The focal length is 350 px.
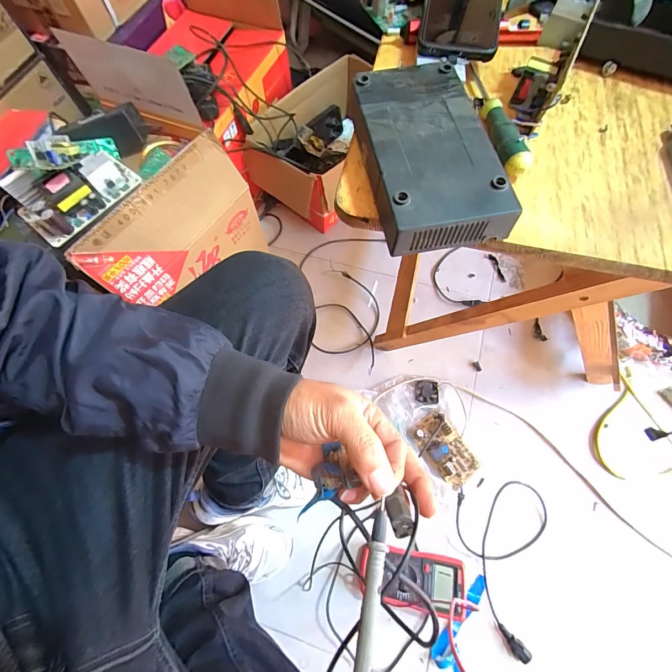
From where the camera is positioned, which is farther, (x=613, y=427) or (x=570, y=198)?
(x=613, y=427)

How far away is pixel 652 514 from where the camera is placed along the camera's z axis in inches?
26.31

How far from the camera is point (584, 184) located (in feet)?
0.999

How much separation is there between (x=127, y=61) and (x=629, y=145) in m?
0.793

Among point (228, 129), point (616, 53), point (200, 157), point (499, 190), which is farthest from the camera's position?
point (228, 129)

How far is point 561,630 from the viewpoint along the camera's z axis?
61.5 cm

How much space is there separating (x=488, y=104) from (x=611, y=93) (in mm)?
138

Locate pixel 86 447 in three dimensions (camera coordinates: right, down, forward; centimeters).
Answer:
(-22.5, 10.1, 31.2)

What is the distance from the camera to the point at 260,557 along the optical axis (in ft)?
2.071

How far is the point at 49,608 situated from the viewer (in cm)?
27.8

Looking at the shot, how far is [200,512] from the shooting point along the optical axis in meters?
0.625

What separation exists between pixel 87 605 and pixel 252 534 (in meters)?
0.388

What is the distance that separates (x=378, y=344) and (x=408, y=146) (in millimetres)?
541

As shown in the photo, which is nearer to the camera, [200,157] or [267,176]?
[200,157]

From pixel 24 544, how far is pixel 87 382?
167mm

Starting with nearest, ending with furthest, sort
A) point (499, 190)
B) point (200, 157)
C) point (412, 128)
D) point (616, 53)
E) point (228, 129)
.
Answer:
1. point (499, 190)
2. point (412, 128)
3. point (616, 53)
4. point (200, 157)
5. point (228, 129)

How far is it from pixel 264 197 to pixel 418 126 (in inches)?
29.93

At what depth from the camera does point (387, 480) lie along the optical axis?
23.2cm

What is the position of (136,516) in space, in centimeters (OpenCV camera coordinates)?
(-17.4, 15.8, 30.2)

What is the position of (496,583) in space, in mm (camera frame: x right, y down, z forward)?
(299, 461, 643)

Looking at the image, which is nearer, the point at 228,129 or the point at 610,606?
the point at 610,606

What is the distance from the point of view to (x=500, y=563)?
0.655 metres

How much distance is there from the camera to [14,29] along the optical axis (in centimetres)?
70.5
